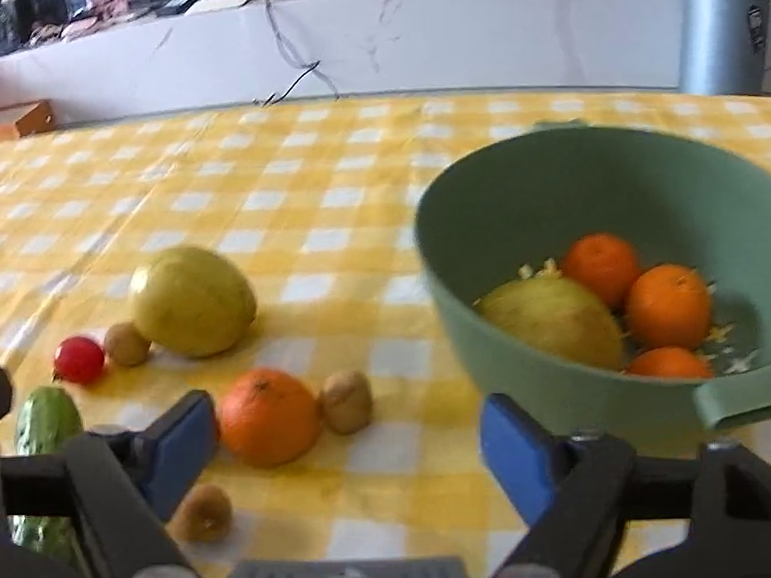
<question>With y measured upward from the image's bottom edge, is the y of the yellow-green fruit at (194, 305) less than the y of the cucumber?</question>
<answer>no</answer>
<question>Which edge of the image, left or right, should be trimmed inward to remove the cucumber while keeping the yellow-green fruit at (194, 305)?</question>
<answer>left</answer>
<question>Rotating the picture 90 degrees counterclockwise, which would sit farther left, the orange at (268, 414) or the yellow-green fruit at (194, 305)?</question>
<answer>the yellow-green fruit</answer>
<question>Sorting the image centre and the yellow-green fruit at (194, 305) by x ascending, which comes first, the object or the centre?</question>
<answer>the object</answer>
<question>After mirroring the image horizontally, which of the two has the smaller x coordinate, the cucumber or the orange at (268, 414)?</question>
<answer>the orange</answer>
